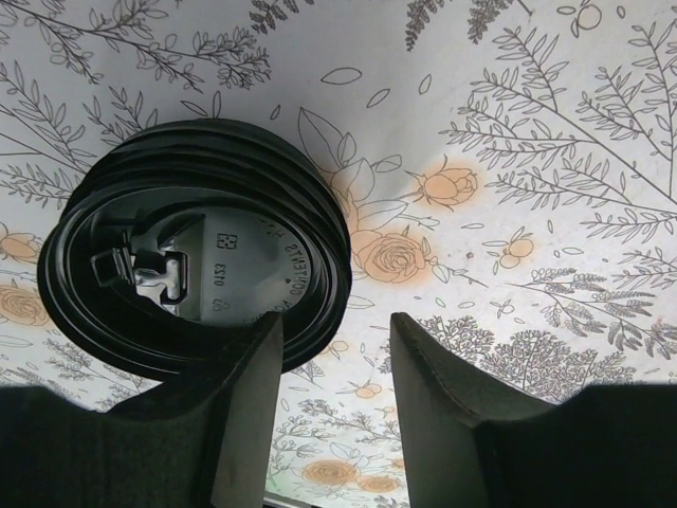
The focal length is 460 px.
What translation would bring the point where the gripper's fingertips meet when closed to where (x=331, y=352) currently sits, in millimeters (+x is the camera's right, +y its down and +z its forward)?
(-3, 30, 81)

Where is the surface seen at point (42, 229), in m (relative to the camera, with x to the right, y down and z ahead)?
(-0.117, -0.010, 0.181)

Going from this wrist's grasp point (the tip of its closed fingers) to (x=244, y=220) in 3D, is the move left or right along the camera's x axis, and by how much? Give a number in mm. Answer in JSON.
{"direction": "left", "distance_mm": 29}

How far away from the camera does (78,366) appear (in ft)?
0.787

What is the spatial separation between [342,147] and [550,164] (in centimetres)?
7.4

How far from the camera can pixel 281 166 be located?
13.5 cm

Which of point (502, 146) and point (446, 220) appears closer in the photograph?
point (502, 146)

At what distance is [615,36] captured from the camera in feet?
0.432

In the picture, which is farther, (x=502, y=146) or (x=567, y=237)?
(x=567, y=237)

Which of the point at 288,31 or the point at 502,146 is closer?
the point at 288,31

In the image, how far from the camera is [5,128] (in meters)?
0.153

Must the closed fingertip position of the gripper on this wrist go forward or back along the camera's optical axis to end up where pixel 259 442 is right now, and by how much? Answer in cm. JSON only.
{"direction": "back", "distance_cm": 4.5}

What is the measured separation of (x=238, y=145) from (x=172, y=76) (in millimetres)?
34

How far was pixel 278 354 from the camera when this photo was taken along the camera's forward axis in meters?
0.133

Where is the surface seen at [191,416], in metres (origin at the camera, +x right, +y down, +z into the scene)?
(-0.020, 0.022, 0.061)

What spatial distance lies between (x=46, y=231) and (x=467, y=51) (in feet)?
0.556

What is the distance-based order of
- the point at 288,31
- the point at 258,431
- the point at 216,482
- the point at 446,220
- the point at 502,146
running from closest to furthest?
the point at 216,482 < the point at 258,431 < the point at 288,31 < the point at 502,146 < the point at 446,220

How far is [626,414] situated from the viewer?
0.033 meters

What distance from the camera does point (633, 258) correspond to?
7.37 inches

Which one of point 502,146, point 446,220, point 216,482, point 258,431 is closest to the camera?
point 216,482

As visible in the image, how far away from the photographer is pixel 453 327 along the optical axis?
0.217 meters

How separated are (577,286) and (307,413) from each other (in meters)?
0.164

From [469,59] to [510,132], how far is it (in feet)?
0.098

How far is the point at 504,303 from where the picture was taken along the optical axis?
0.675 ft

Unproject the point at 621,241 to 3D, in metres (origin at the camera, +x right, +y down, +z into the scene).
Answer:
(0.115, -0.005, 0.182)

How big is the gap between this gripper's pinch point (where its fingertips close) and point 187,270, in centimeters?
5.2

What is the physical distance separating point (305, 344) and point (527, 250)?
9.8 centimetres
